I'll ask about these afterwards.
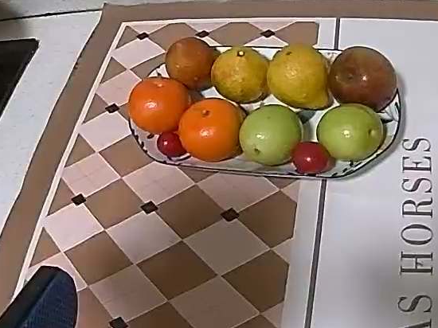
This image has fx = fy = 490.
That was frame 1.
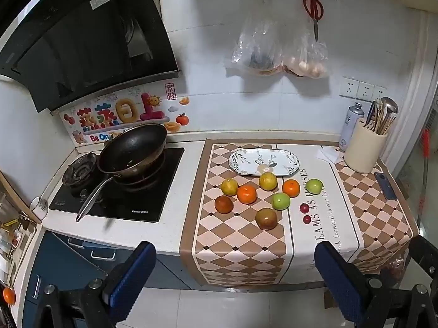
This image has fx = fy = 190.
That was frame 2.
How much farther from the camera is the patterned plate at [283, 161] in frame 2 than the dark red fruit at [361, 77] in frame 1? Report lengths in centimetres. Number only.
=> 31.6
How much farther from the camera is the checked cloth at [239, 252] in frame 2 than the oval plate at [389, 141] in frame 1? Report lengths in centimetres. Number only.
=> 7.4
